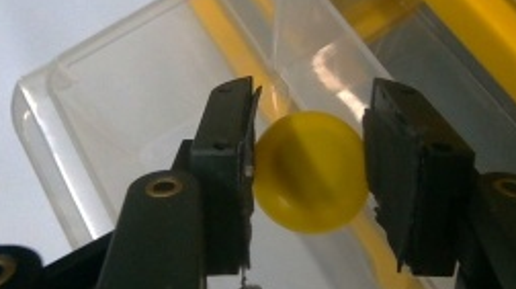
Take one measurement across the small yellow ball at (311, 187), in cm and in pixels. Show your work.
Real size ≈ 2.3 cm
Endpoints: (311, 111), (311, 232)
Apparent size = 232 − 111 = 121 px
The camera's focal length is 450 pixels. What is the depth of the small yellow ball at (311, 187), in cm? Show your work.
Distance = focal length × real size / apparent size = 450 × 2.3 / 121 = 8.6 cm
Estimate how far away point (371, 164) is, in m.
0.09
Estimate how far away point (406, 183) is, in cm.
7.4
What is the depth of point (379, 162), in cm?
8.5
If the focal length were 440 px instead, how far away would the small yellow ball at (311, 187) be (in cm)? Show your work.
Distance = focal length × real size / apparent size = 440 × 2.3 / 121 = 8.4 cm
